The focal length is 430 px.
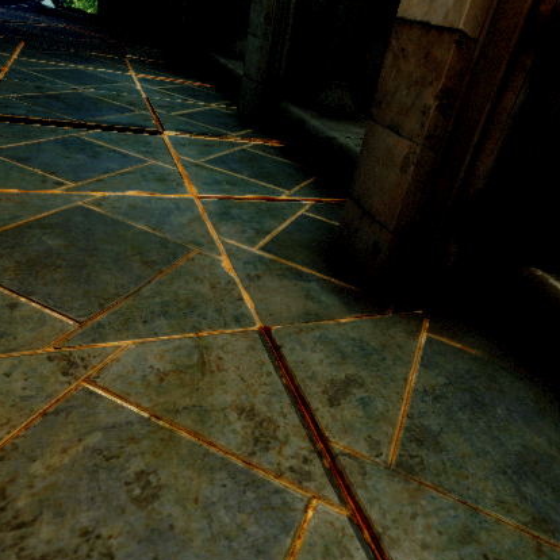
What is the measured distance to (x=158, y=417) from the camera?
1.07m

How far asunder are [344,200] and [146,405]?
74.0 inches

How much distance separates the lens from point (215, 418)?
1092 millimetres

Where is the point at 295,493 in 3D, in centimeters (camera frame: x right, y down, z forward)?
(4, 47, 96)

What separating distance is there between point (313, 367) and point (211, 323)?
0.36m

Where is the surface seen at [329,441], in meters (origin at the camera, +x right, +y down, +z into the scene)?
(0.13, 0.41, 1.09)

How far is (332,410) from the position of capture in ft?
3.86

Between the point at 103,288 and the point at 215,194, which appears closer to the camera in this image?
the point at 103,288

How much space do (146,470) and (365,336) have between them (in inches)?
32.3

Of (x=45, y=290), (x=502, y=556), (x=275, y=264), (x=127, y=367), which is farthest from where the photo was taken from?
(x=275, y=264)

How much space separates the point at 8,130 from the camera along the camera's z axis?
264 cm

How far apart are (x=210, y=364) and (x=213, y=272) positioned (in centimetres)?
52

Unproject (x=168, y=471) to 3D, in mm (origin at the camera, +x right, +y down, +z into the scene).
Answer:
(-239, 415, 955)

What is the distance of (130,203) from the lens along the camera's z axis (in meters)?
2.07

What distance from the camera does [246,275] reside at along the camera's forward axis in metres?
1.74

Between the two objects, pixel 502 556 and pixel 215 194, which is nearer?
pixel 502 556

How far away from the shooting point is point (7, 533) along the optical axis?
0.81 m

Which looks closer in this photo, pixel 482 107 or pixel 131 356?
pixel 131 356

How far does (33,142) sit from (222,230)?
1.37m

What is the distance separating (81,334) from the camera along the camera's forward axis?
1.29m

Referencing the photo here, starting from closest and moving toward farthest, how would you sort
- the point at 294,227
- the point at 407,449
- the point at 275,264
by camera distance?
1. the point at 407,449
2. the point at 275,264
3. the point at 294,227

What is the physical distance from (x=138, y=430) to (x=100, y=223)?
1.10m

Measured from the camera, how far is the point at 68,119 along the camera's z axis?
116 inches
